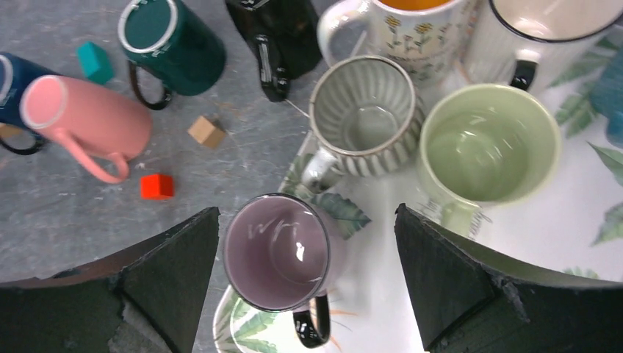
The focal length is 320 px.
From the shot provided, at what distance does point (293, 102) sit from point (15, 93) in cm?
32.0

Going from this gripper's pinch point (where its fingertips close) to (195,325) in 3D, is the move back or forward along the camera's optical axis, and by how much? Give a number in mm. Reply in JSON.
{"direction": "back", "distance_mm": 31}

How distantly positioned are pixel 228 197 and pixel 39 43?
0.415m

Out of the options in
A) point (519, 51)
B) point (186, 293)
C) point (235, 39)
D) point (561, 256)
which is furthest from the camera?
point (235, 39)

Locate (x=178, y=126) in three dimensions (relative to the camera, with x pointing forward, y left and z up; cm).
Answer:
(39.5, 16.4, 6.3)

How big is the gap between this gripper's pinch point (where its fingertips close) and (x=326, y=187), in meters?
0.140

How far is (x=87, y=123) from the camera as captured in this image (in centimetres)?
33.1

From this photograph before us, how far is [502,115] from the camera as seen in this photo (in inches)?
9.55

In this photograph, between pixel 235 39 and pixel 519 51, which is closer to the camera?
pixel 519 51

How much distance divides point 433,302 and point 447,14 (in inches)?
7.68

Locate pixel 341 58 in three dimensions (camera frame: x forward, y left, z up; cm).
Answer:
(35.6, -3.6, 13.4)

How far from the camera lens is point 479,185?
0.948 feet

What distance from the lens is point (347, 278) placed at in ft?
1.013

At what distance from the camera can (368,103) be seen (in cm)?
31.9

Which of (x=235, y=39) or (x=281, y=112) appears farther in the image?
(x=235, y=39)

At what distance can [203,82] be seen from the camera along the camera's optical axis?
1.248ft

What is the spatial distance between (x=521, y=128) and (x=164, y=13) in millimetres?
343

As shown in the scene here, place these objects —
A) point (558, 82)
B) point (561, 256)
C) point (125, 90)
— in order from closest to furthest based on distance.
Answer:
1. point (561, 256)
2. point (558, 82)
3. point (125, 90)

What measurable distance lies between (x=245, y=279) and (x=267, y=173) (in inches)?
5.20

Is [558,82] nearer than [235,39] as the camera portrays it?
Yes

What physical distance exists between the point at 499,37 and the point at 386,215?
0.172 meters

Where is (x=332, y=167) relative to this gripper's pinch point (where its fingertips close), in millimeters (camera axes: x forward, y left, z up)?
(115, -20, 25)

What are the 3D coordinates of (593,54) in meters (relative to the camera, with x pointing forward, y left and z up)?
(0.289, -0.261, 0.113)

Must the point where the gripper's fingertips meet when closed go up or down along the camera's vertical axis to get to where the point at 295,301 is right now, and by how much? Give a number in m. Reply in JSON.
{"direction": "down", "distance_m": 0.075}

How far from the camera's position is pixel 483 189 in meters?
0.287

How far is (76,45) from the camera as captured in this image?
46.5cm

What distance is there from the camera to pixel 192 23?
334mm
